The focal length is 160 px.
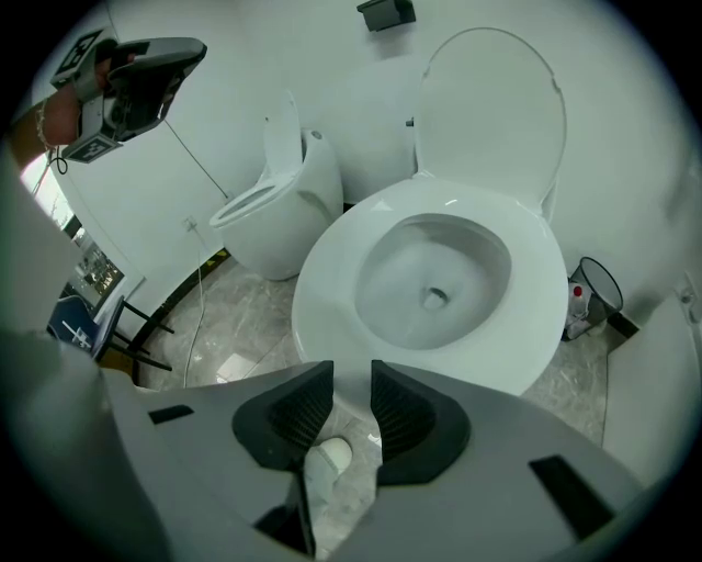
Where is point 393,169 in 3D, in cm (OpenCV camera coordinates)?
(21.7, -57.1, 75.1)

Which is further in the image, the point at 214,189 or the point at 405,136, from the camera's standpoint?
the point at 214,189

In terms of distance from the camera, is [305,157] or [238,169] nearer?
[305,157]

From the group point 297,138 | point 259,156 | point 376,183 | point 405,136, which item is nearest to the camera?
point 297,138

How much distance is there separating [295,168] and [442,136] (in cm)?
58.1

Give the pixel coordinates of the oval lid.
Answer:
(494, 110)

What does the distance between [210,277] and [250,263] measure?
2.392ft

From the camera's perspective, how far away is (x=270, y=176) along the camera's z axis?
2.499 ft

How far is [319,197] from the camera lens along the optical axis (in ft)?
2.153

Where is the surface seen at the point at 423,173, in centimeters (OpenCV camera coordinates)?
(19.2, -28.0, 37.3)

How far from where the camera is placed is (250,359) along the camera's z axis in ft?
1.943

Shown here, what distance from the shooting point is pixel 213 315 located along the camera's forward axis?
789 mm

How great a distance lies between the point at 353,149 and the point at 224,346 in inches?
48.31

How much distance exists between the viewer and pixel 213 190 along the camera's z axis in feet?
2.923

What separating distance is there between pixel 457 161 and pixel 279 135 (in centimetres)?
75.2

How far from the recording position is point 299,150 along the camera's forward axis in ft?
1.798

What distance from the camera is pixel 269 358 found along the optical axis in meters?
0.586

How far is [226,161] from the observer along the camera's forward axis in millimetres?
862
